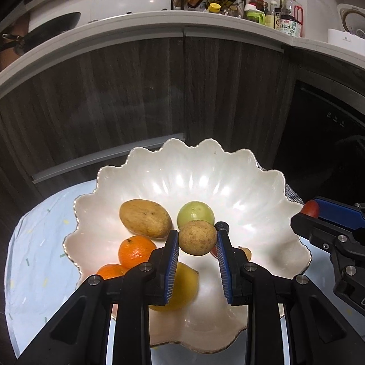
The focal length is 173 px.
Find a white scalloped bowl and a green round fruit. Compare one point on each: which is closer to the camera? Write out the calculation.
White scalloped bowl: at (227, 179), depth ≈ 26.8 cm
Green round fruit: at (196, 210), depth ≈ 20.2 cm
Comparison: 20.2 < 26.8
Answer: green round fruit
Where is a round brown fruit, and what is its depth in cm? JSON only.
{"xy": [197, 237], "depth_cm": 10.7}
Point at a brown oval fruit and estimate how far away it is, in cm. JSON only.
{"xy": [145, 217], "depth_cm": 20.4}
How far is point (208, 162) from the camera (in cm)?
27.5
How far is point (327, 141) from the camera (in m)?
0.421
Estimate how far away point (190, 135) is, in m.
0.545
